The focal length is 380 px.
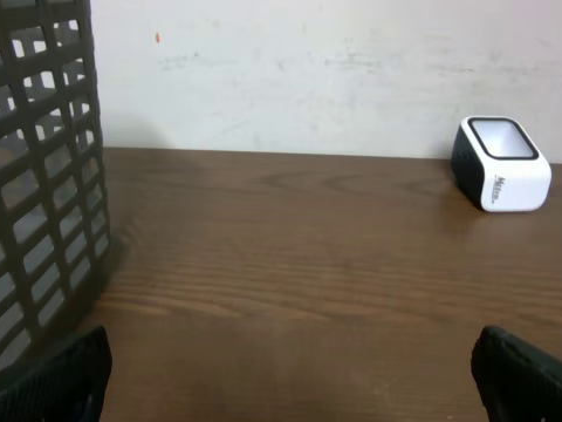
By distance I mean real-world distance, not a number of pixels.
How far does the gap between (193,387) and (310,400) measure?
82 millimetres

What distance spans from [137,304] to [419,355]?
0.237 m

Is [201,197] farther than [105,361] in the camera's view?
Yes

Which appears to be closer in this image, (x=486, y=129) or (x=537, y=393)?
(x=537, y=393)

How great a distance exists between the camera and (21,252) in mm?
221

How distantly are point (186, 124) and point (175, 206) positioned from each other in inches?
7.08

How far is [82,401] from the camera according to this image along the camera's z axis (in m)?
0.088

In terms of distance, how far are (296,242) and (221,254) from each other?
0.081 metres

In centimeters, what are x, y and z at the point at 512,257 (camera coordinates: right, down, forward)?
(24.6, 4.9, 39.5)

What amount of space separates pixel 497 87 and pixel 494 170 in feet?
0.593

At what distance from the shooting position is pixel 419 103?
1.846ft

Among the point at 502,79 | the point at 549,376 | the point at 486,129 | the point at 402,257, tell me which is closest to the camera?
the point at 549,376

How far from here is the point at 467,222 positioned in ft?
1.482

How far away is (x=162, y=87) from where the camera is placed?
56.7 centimetres

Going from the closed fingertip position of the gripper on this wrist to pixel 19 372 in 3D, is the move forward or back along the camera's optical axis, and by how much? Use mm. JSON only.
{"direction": "back", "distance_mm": 25}

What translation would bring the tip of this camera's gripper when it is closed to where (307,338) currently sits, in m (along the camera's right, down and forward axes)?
(0.020, 0.068, 0.209)

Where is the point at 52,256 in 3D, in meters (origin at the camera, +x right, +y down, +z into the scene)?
(-0.151, 0.030, 0.253)

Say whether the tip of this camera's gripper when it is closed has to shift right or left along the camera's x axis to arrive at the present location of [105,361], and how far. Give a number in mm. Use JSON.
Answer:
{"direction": "left", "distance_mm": 47}

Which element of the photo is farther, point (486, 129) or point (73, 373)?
point (486, 129)

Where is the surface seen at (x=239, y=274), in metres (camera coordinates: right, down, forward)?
(-0.040, 0.061, 0.367)

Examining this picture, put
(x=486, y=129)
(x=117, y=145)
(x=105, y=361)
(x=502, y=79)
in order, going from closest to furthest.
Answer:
(x=105, y=361) → (x=486, y=129) → (x=502, y=79) → (x=117, y=145)

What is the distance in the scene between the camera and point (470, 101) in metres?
0.558

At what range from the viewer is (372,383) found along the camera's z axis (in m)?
0.269

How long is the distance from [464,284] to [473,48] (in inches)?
13.74

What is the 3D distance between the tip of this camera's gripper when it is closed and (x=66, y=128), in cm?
22.0

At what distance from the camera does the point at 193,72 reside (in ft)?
1.815

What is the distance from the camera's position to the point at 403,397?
26.1 centimetres
